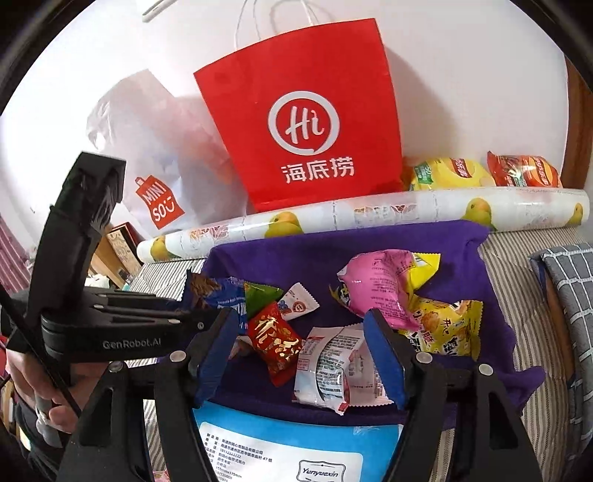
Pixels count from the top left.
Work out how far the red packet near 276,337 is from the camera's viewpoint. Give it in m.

0.193 m, roughly.

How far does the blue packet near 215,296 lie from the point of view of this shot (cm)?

I'd estimate 17.4 cm.

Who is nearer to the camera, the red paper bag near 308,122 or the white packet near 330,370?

The white packet is nearer the lens.

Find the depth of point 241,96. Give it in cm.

21.9 cm, roughly.

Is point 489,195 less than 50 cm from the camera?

yes

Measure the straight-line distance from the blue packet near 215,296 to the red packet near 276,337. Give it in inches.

It's about 2.6 in.

